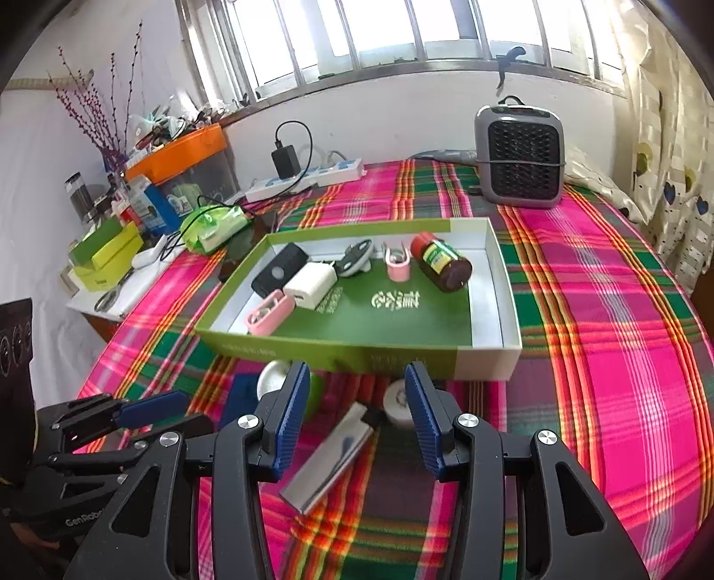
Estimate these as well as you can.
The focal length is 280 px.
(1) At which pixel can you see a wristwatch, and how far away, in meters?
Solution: I can't spot any wristwatch.
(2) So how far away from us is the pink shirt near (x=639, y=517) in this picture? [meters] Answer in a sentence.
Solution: I can't see the pink shirt here.
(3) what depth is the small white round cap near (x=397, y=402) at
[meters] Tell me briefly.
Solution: Roughly 0.140 meters from the viewpoint.
